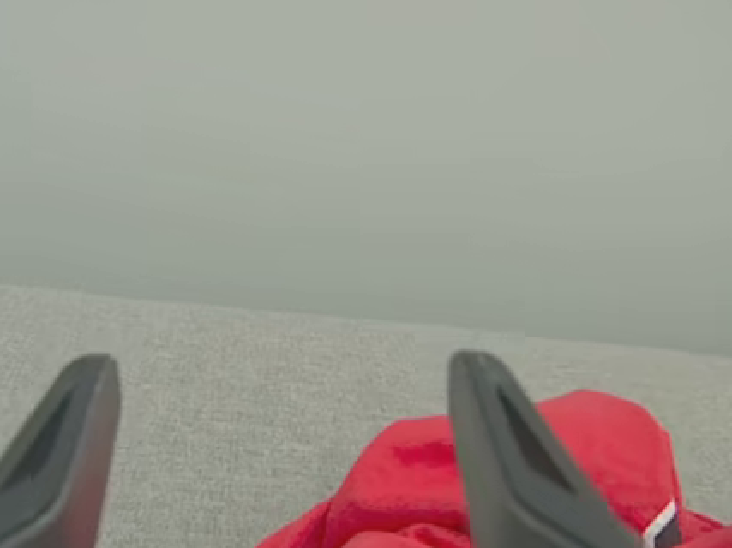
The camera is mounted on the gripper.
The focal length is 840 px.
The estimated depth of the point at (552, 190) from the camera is 66.3 cm.
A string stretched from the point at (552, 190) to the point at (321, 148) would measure 17.8 cm.
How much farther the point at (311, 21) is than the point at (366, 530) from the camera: 37.2 cm.
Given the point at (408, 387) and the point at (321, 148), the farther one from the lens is the point at (321, 148).
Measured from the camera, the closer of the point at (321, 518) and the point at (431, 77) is the point at (321, 518).
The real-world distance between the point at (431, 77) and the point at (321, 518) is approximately 44.4 cm.
